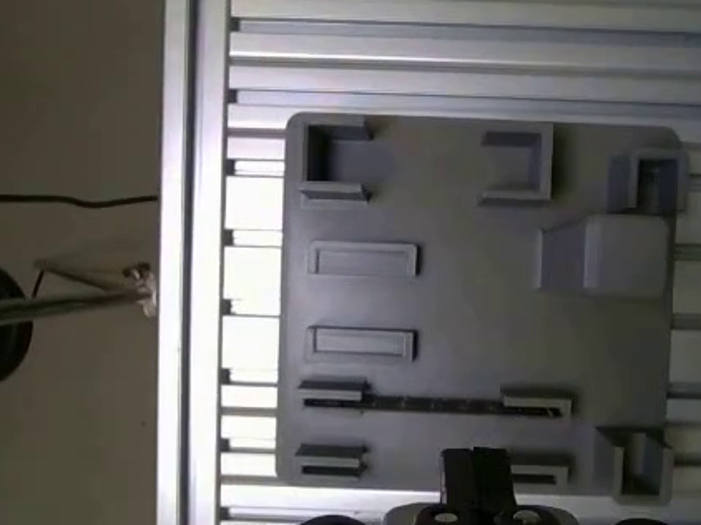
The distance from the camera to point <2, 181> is 1.23 metres.
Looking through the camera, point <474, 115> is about 0.36 metres away.
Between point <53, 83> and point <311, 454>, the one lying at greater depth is point <53, 83>.
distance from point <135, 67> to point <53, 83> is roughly 0.15 metres
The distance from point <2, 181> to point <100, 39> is 0.31 metres.
